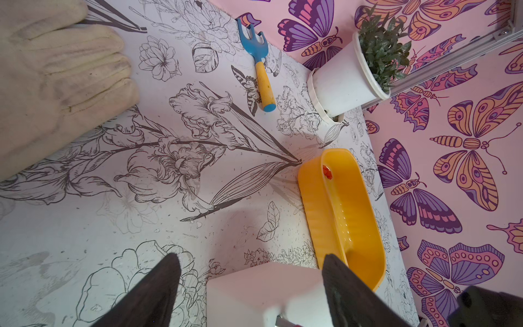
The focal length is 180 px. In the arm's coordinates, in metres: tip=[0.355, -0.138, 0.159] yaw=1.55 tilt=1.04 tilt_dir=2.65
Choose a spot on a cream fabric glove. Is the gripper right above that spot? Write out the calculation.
Cream fabric glove: at (68, 86)
Spot straight below the gripper: (171, 253)
Offset right in the image ≈ -0.124 m
Offset up in the image ≈ 0.141 m
Image right, in the arm's axes = (cos(yaw), sin(yaw)) = (cos(1.55), sin(1.55)) = (0.021, 1.000)
Image up, in the arm's axes = (-sin(yaw), cos(yaw)) = (-1.000, 0.021)
Move = offset right * image right + offset up * image up = -0.124 * (0.021, 1.000) + 0.141 * (-1.000, 0.021) = (-0.144, -0.121) m
New position = tip + move = (0.355, -0.138) + (-0.144, -0.121) = (0.211, -0.259) m
Distance to move = sqrt((-0.144)^2 + (-0.121)^2) = 0.188 m
Lined up (within 0.02 m)? 0.188 >= 0.02, so no
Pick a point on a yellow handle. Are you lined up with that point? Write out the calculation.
Yellow handle: at (264, 84)
Spot straight below the gripper: (171, 253)
Offset right in the image ≈ 0.122 m
Offset up in the image ≈ 0.280 m
Image right, in the arm's axes = (cos(yaw), sin(yaw)) = (cos(1.55), sin(1.55)) = (0.021, 1.000)
Image up, in the arm's axes = (-sin(yaw), cos(yaw)) = (-1.000, 0.021)
Move = offset right * image right + offset up * image up = 0.122 * (0.021, 1.000) + 0.280 * (-1.000, 0.021) = (-0.277, 0.128) m
New position = tip + move = (0.355, -0.138) + (-0.277, 0.128) = (0.078, -0.010) m
Distance to move = sqrt((-0.277)^2 + 0.128^2) = 0.305 m
Lined up (within 0.02 m)? 0.305 >= 0.02, so no
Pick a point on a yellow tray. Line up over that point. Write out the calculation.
Yellow tray: at (346, 223)
Spot straight below the gripper: (171, 253)
Offset right in the image ≈ 0.387 m
Offset up in the image ≈ 0.051 m
Image right, in the arm's axes = (cos(yaw), sin(yaw)) = (cos(1.55), sin(1.55)) = (0.021, 1.000)
Image up, in the arm's axes = (-sin(yaw), cos(yaw)) = (-1.000, 0.021)
Move = offset right * image right + offset up * image up = 0.387 * (0.021, 1.000) + 0.051 * (-1.000, 0.021) = (-0.043, 0.388) m
New position = tip + move = (0.355, -0.138) + (-0.043, 0.388) = (0.312, 0.250) m
Distance to move = sqrt((-0.043)^2 + 0.388^2) = 0.390 m
Lined up to begin with (within 0.02 m)? 0.390 >= 0.02, so no
